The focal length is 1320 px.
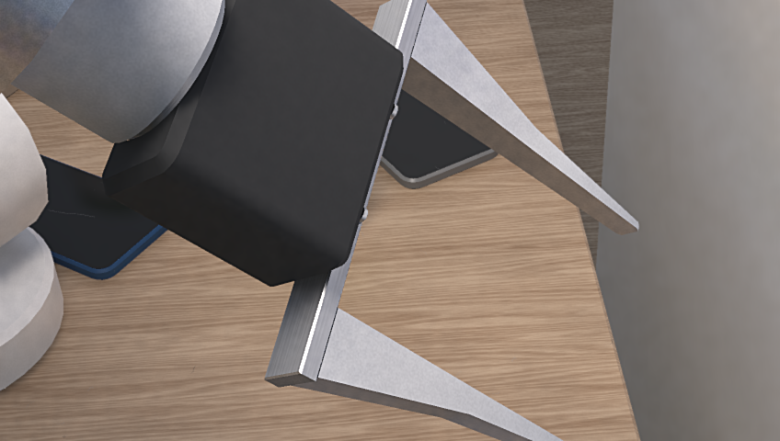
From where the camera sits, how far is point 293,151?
342mm

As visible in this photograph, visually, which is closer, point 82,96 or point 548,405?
point 82,96

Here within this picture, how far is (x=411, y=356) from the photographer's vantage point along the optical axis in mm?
370

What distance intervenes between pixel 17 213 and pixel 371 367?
387mm

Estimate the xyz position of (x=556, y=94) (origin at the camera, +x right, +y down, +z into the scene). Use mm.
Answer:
(318, -242, 2527)

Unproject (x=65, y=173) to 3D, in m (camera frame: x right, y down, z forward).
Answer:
(-0.207, -0.030, 0.844)

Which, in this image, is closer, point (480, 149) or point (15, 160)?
point (15, 160)

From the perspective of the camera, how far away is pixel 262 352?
0.719 meters

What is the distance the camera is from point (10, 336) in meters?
0.691

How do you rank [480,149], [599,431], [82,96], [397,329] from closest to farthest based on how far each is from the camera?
[82,96] < [599,431] < [397,329] < [480,149]

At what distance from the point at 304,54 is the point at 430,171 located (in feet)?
1.571

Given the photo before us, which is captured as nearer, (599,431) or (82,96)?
(82,96)

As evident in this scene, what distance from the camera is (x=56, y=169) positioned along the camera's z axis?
0.848m

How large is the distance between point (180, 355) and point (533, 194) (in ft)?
0.795

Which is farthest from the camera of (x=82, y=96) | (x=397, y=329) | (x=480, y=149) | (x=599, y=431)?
(x=480, y=149)

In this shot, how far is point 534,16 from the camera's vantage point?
2.763m

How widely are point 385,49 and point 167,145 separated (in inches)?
3.10

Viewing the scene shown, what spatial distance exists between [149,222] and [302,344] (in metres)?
0.469

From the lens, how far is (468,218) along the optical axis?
80.2cm

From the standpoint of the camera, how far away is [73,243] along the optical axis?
2.583 feet

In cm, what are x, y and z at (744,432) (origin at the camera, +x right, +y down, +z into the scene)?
(25.2, 15.1, 93.7)

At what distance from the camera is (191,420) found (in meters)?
0.681

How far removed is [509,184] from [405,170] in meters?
0.066
